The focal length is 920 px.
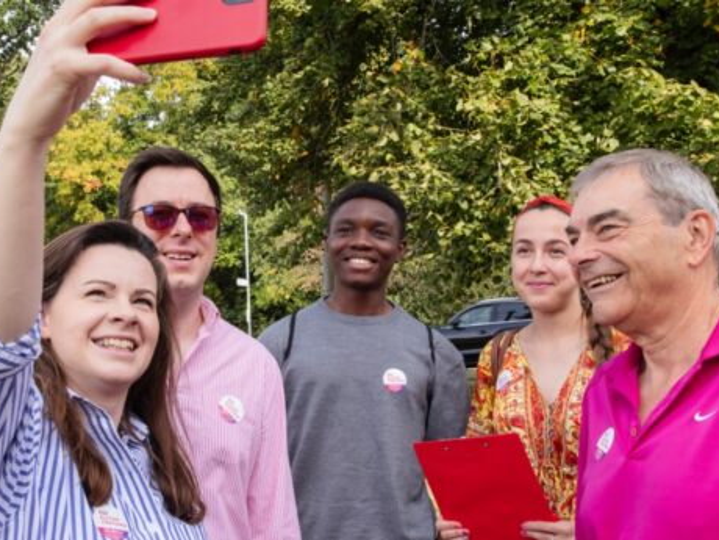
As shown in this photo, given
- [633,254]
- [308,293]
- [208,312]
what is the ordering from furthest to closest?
[308,293], [208,312], [633,254]

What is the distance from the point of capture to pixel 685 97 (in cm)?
746

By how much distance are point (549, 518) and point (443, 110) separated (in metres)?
6.70

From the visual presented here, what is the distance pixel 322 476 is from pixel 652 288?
5.36ft

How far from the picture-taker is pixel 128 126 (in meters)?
31.9

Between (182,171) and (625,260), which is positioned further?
(182,171)

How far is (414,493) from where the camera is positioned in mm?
3432

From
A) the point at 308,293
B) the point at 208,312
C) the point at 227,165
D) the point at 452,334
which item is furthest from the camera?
the point at 308,293

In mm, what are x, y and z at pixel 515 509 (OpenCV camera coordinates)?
(498, 766, 2931)

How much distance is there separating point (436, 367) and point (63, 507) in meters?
2.07

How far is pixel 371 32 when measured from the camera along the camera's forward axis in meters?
10.4

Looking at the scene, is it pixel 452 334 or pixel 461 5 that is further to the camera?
pixel 452 334

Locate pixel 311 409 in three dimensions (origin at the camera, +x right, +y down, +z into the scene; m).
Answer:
(-0.18, 0.52, 3.43)

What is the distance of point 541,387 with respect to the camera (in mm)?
3248

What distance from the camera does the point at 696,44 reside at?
8.76m

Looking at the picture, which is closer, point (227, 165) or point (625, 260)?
point (625, 260)

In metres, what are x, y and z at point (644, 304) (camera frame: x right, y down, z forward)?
(0.69, 0.08, 2.19)

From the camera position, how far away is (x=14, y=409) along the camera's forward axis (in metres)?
1.46

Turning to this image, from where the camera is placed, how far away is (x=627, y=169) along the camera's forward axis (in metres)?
2.24

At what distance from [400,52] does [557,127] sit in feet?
7.09

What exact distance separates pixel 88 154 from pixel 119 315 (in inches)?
1160

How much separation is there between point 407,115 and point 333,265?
17.5 feet

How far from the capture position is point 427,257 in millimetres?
9995
